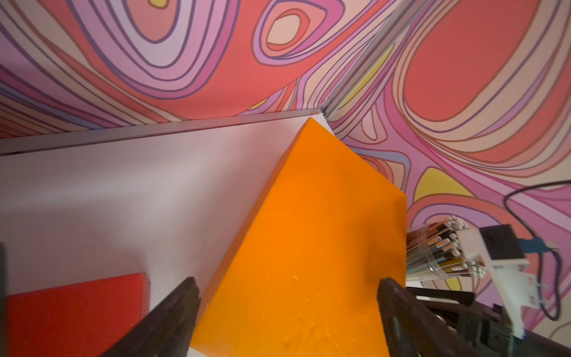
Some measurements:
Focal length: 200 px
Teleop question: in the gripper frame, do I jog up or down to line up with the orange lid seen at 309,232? You'd move down.
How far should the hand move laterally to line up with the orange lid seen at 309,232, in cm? Estimate: 3.1 centimetres right.
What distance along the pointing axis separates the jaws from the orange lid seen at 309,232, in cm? 14.4 centimetres forward.
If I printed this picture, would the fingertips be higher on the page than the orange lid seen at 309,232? No.
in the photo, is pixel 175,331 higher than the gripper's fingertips No.
